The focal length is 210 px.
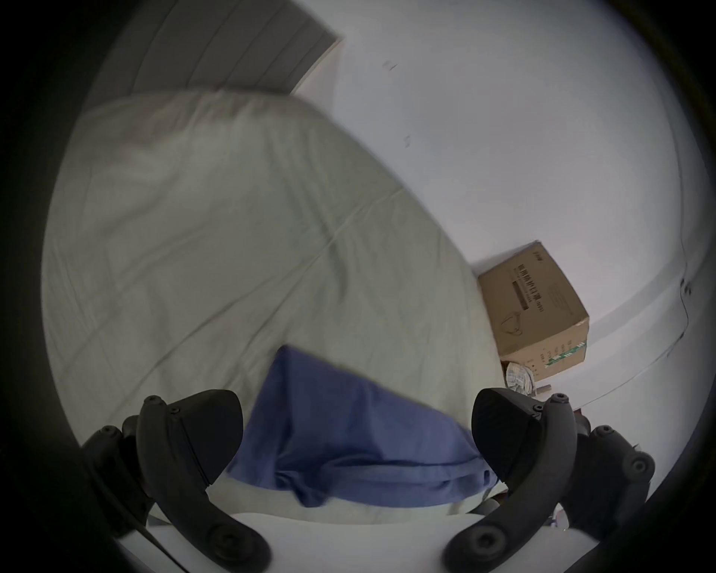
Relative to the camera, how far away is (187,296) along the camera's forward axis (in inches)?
5.25

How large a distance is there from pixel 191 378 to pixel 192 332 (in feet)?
0.115

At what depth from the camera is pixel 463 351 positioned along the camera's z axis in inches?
19.33

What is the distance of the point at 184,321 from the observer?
12.5 centimetres

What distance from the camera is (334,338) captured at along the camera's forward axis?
0.750ft

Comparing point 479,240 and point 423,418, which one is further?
point 479,240

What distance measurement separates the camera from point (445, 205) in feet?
3.275

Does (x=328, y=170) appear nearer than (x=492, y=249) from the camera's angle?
Yes

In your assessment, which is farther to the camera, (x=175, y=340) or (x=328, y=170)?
(x=328, y=170)

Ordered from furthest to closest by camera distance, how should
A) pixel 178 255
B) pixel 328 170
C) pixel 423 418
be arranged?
pixel 328 170 > pixel 423 418 > pixel 178 255

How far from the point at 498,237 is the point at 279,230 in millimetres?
1235

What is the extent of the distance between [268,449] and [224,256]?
0.173 meters

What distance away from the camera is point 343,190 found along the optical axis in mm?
412

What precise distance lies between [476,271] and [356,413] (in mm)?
1313

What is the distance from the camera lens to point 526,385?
78.2 cm

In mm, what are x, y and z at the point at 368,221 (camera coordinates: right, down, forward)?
(20, -135, 422)

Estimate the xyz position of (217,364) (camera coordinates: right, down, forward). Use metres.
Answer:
(-0.106, 0.058, 0.130)

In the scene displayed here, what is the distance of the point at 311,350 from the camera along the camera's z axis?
0.200 meters

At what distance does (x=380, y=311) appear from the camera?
31.1cm

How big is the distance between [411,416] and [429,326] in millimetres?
197

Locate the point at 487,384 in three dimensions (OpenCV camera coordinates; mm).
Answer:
(413, 313, 549)

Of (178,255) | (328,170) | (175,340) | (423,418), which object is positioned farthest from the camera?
(328,170)

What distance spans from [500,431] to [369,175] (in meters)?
0.665
